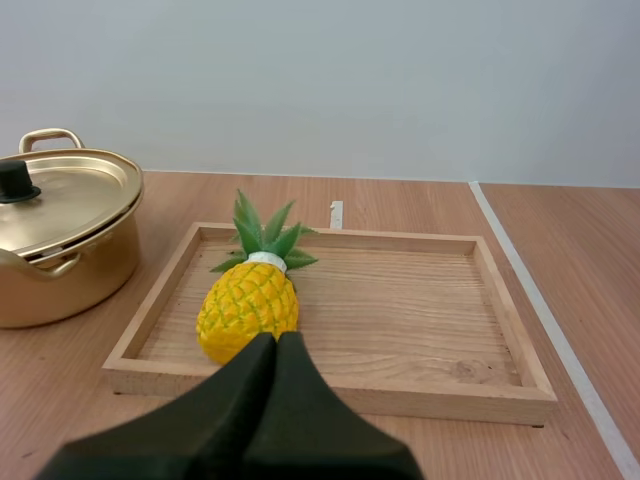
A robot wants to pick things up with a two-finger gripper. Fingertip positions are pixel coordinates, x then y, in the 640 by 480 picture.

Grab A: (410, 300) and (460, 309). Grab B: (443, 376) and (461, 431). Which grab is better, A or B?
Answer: B

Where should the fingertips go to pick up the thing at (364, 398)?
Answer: [[481, 311], [523, 313]]

